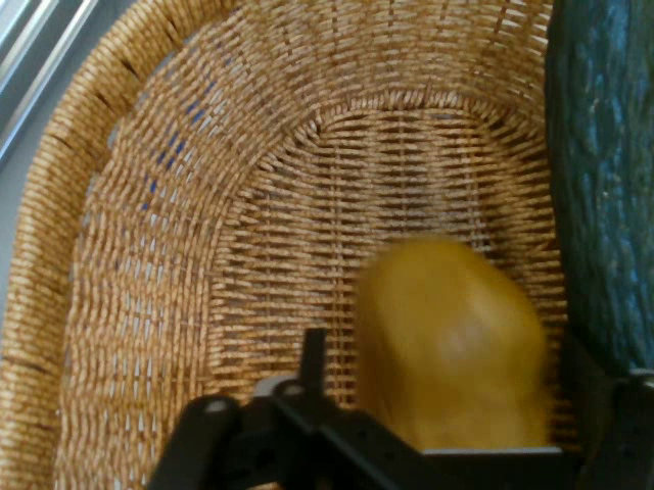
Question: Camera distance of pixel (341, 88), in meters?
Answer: around 0.266 metres

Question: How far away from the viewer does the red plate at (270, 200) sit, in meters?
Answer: I don't see the red plate anywhere in the frame.

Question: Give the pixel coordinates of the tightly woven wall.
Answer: (134, 265)

